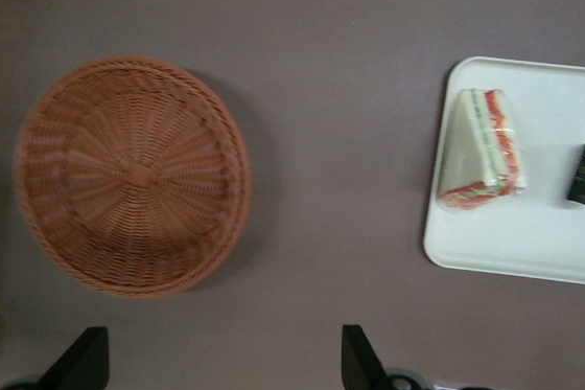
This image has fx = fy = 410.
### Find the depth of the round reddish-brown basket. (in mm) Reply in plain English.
In camera coordinates, the round reddish-brown basket has a depth of 525 mm.

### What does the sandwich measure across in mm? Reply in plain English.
The sandwich is roughly 87 mm across.

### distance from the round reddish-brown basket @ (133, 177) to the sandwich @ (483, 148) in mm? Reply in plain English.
The distance separating the round reddish-brown basket and the sandwich is roughly 422 mm.

